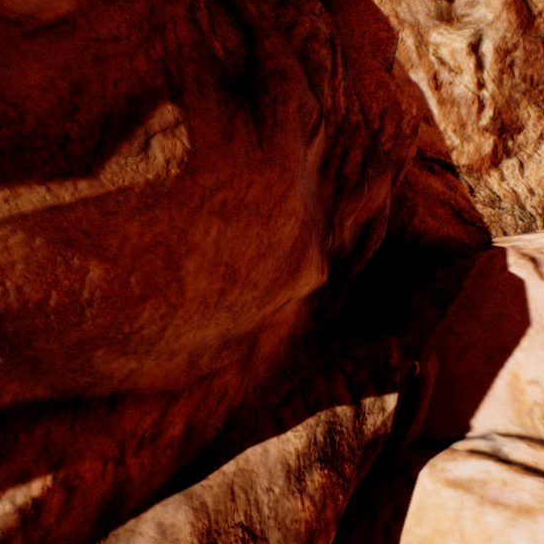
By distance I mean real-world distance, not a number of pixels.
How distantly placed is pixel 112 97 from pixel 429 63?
10.1 m

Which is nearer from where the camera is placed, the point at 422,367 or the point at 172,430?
the point at 172,430

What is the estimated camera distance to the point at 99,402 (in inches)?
88.4

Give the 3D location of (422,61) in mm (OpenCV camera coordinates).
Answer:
(4181, -5842, 9002)

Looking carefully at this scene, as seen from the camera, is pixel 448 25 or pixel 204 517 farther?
pixel 448 25

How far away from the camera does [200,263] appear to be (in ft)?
7.42

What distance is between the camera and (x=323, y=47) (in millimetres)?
4104

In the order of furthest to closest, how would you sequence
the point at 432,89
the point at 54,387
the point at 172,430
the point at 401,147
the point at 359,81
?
1. the point at 432,89
2. the point at 401,147
3. the point at 359,81
4. the point at 172,430
5. the point at 54,387

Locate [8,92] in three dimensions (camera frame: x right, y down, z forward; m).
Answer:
(-1.46, -0.98, 1.82)

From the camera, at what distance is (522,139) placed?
389 inches

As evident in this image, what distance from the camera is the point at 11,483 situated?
1.76 metres

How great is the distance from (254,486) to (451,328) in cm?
516

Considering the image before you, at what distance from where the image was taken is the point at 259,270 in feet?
8.95

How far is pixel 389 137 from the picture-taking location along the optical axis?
17.9 feet

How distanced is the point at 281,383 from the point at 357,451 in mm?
986

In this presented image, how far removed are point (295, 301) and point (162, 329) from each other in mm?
1734

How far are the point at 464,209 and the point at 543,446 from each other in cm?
699

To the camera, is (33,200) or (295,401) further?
(295,401)

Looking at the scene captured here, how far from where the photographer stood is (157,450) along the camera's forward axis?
7.84ft

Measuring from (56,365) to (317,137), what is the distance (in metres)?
3.12

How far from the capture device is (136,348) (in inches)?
89.1

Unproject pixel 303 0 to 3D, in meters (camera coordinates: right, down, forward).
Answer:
(0.45, -3.80, 4.60)

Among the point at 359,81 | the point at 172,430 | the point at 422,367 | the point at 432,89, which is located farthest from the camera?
the point at 432,89
